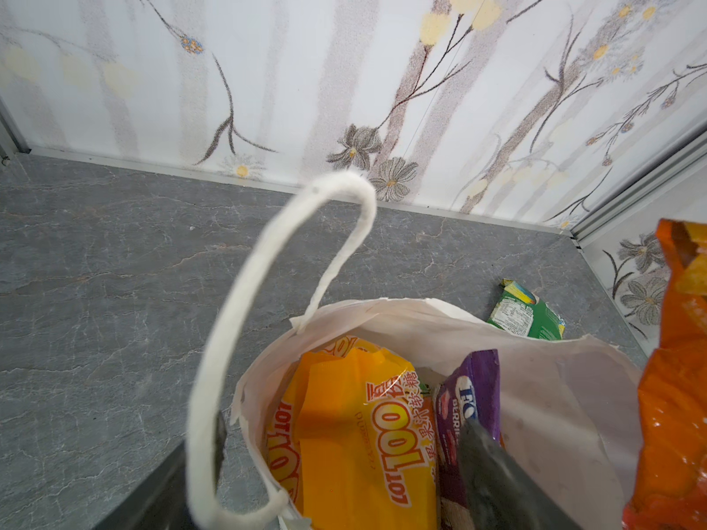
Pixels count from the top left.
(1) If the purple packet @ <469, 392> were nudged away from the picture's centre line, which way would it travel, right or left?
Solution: Right.
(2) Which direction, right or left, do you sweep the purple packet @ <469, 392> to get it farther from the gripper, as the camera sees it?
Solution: Right.
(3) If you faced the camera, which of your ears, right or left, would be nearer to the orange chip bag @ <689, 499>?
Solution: Left.
